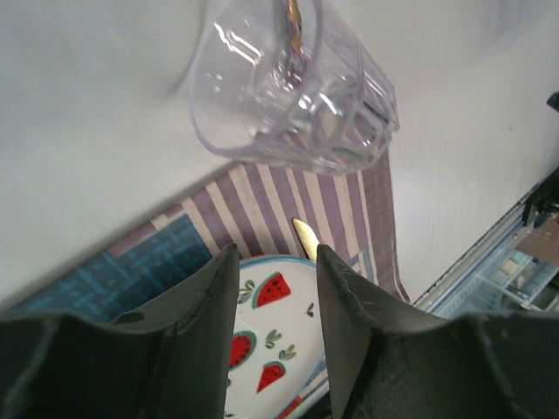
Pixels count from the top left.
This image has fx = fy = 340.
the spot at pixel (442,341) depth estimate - 4.0 cm.
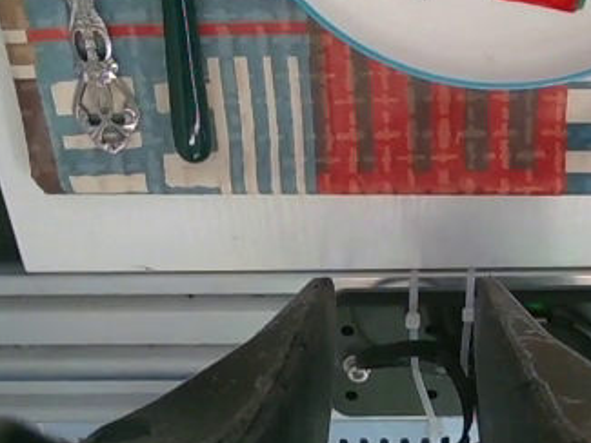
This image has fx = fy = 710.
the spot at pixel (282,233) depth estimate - 33.0 cm.
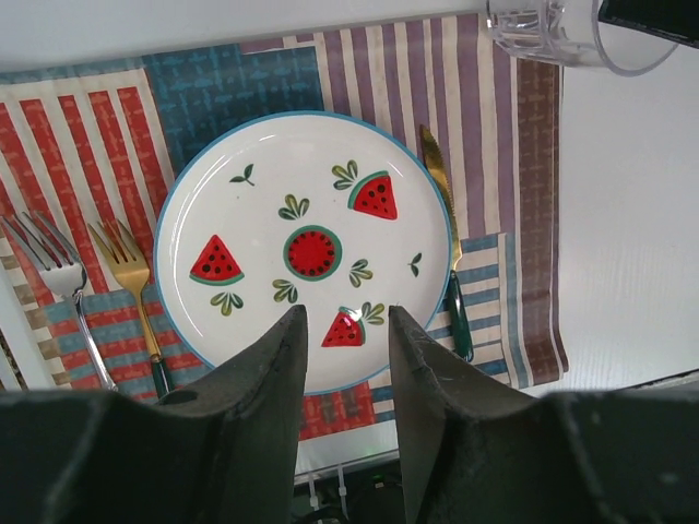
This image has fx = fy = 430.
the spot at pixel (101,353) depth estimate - 30.6 cm.
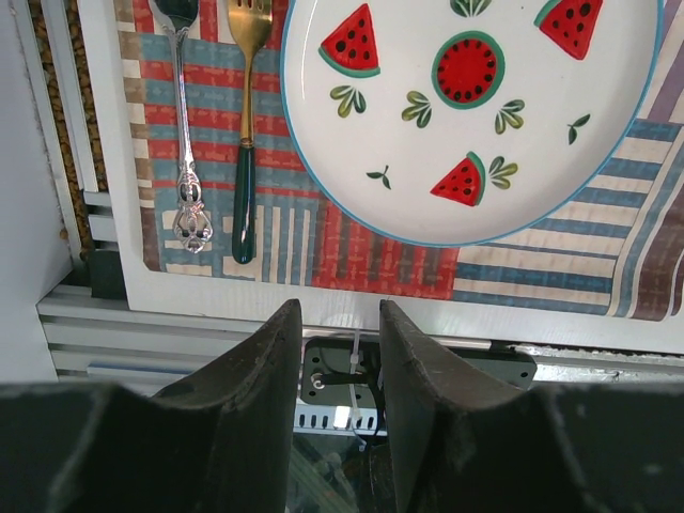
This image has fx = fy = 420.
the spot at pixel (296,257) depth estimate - 30.2 cm.
